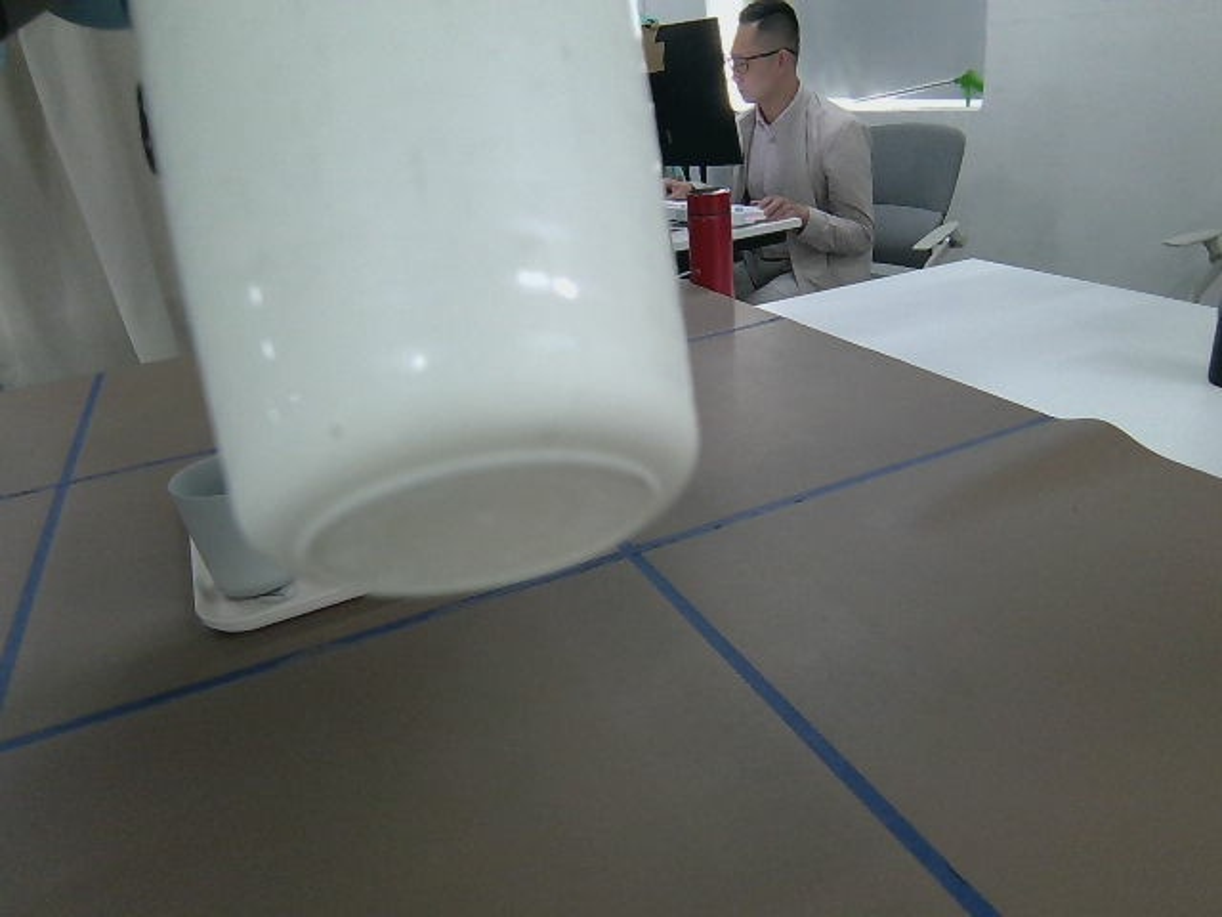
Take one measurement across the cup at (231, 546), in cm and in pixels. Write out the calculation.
Physical size ≈ 10.1 cm
Endpoints: (183, 468), (261, 593)
Apparent size = √((261 − 183)² + (593 − 468)²) = 147 px
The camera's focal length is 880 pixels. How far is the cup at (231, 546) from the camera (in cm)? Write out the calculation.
Distance from the camera = focal length × physical size / apparent size = 880 × 10.1 / 147 = 60.5 cm
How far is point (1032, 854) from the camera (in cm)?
36.3
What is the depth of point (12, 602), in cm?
63.3
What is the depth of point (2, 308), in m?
1.595
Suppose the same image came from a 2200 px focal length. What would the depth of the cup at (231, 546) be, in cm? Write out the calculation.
Distance from the camera = focal length × physical size / apparent size = 2200 × 10.1 / 147 = 151.2 cm
